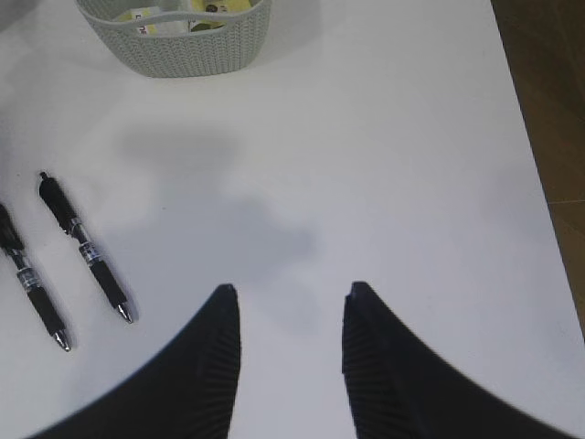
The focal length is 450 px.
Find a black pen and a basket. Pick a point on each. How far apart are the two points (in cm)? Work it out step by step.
Black pen: pixel (51, 192), depth ≈ 36.7 cm
Basket: pixel (224, 49), depth ≈ 37.0 cm
Offset in the image plane ≈ 18.2 cm
Depth offset = 37.0 - 36.7 = 0.3 cm
Distance = √(offset in the image plane² + depth offset²) = √(18.2² + 0.3²) = 18.2 cm
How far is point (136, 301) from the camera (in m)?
0.35
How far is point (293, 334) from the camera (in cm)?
35.2
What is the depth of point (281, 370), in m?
0.34
